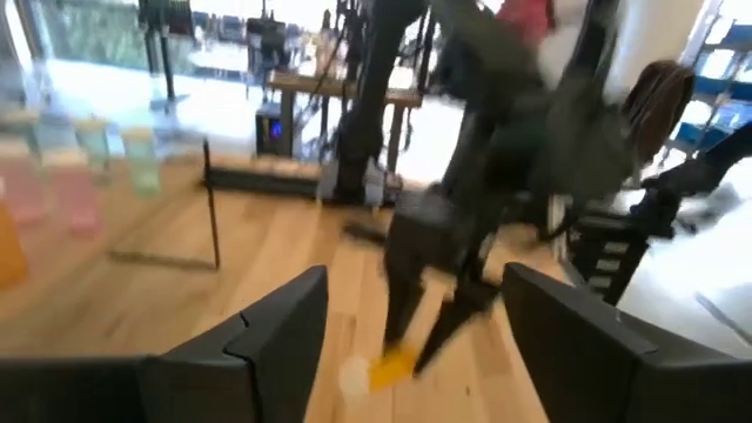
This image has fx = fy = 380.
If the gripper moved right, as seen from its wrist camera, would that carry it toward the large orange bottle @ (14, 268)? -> no
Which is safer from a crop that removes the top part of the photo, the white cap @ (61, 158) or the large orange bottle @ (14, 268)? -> the large orange bottle
